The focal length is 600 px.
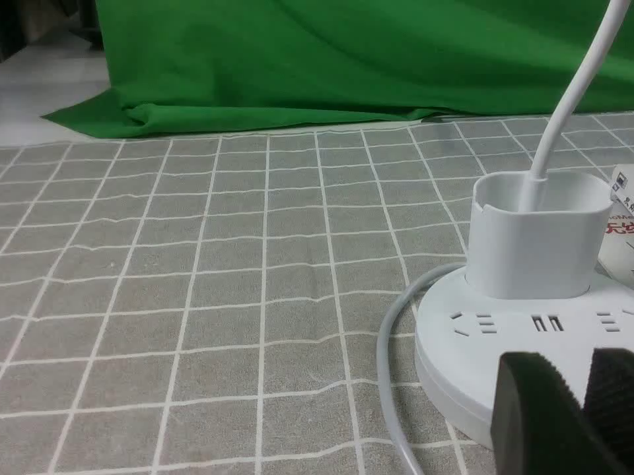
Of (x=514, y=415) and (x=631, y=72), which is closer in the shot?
(x=514, y=415)

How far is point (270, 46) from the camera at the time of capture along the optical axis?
60.5 cm

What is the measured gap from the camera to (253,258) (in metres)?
0.42

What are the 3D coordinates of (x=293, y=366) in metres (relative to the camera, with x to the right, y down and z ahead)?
(-0.013, 0.071, 0.328)

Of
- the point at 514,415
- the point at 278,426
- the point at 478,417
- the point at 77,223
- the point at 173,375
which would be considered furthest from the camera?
the point at 77,223

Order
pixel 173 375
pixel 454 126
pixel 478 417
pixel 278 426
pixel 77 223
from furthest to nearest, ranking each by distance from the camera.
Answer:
pixel 454 126 > pixel 77 223 > pixel 173 375 > pixel 278 426 > pixel 478 417

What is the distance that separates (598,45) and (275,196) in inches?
11.00

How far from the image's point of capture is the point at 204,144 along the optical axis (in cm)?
58.7

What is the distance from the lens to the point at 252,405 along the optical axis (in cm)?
30.7

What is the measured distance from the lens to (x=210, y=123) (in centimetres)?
60.6

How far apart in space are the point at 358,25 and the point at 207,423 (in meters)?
0.43

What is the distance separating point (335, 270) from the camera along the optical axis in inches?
15.80

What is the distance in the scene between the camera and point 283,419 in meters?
0.30

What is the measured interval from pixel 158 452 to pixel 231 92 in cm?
42.3

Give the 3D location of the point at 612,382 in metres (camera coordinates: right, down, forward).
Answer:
(0.051, 0.025, 0.101)

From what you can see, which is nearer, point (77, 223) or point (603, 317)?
point (603, 317)

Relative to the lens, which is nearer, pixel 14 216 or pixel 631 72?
pixel 14 216

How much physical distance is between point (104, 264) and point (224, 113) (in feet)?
0.79

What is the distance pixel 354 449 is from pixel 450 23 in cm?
45.2

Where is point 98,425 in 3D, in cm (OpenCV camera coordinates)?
(-10.9, 9.4, 30.2)

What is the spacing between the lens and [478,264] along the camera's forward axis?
32.3cm

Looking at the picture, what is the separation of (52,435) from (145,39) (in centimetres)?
43.3

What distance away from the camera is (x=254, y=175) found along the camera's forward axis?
526mm
